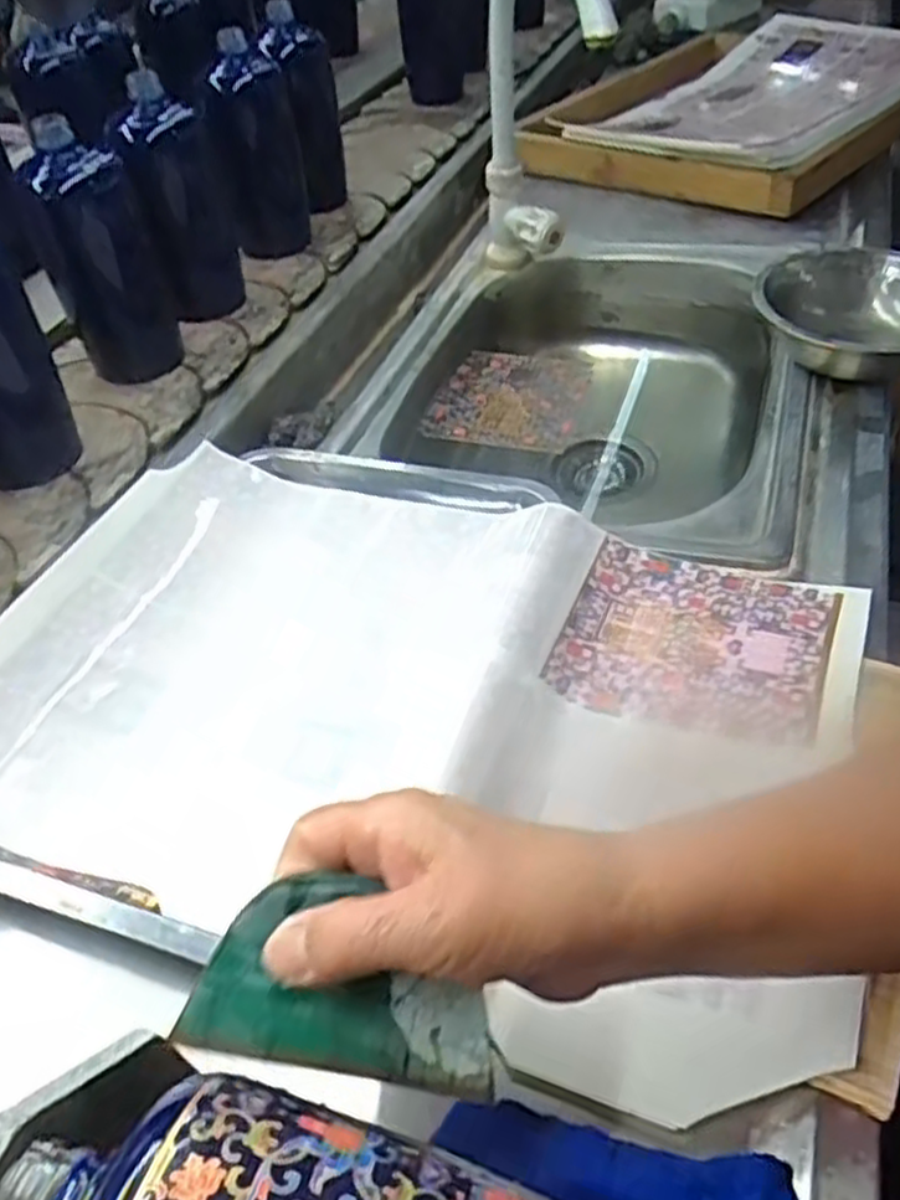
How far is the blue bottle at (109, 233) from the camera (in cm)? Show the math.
Endpoints: (46, 114), (148, 382)
Physical size ≈ 22.8 cm
Size in the image = √((148 - 46)² + (382 - 114)²) = 287 px
Focal length ≈ 900 px
Distance = focal length · physical size / size in the image = 900 · 22.8 / 287 = 71.5 cm
